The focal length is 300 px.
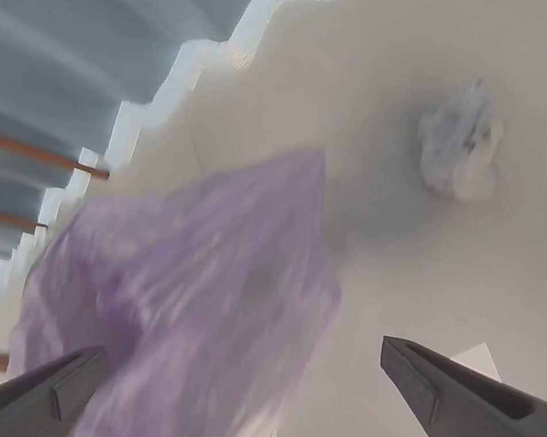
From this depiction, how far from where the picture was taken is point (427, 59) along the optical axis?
1.196ft

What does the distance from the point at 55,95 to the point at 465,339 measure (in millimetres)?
809

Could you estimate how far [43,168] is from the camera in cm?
65.8

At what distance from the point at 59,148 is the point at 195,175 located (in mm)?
342

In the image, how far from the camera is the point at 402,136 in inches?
14.35

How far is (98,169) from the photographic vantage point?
2.132 feet

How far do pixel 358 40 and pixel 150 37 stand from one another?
403mm

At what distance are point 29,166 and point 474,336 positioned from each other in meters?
0.95

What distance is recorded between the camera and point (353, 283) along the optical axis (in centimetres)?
35.9

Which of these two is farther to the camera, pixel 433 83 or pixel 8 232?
pixel 8 232

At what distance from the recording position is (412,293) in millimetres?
324

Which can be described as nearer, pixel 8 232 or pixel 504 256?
pixel 504 256

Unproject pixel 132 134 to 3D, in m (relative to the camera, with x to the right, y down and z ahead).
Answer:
(-0.340, -0.203, 0.661)

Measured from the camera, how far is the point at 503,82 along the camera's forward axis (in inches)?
12.15

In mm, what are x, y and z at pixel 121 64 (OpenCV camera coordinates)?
(-294, -301, 498)

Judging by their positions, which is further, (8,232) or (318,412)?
(8,232)

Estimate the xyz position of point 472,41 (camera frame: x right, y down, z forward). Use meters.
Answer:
(0.282, -0.239, 0.335)

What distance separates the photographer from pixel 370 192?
0.37 meters

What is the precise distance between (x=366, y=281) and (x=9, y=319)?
1124mm

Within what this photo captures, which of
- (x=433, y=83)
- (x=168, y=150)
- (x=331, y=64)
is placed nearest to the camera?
(x=433, y=83)

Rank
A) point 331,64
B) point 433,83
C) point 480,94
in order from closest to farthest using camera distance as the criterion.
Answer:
point 480,94 < point 433,83 < point 331,64

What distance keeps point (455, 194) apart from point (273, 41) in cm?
43.1

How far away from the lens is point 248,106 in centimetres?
50.9
